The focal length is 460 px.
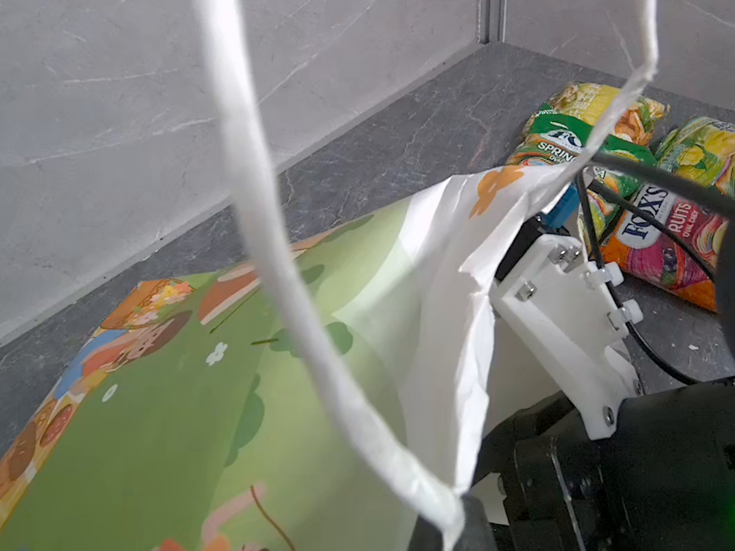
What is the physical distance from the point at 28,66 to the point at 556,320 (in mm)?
431

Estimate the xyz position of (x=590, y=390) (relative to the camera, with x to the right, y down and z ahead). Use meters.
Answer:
(0.072, 0.035, 0.139)

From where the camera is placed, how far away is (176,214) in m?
0.52

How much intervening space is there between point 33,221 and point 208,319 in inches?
12.96

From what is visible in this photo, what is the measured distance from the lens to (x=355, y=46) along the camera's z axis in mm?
590

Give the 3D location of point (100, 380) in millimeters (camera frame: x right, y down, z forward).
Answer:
(-106, 40, 214)

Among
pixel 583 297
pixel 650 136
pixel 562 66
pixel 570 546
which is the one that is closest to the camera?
pixel 570 546

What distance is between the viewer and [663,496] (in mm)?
117

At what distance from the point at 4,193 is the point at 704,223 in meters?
0.58

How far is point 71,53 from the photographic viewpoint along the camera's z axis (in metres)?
0.41

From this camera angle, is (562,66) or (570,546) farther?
(562,66)

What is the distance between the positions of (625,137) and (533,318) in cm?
38.7

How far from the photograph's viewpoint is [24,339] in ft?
1.44

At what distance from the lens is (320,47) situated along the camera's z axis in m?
0.56

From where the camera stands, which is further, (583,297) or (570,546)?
(583,297)

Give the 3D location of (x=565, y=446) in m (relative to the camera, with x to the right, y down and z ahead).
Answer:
(0.057, 0.046, 0.124)

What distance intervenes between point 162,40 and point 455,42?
0.44 metres

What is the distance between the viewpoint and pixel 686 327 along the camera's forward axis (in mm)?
332

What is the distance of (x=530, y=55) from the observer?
0.67 m

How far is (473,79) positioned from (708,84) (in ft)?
1.08

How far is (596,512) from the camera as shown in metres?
0.12

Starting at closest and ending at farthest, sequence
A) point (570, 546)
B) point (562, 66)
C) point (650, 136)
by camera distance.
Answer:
point (570, 546), point (650, 136), point (562, 66)

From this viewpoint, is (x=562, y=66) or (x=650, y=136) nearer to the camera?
(x=650, y=136)
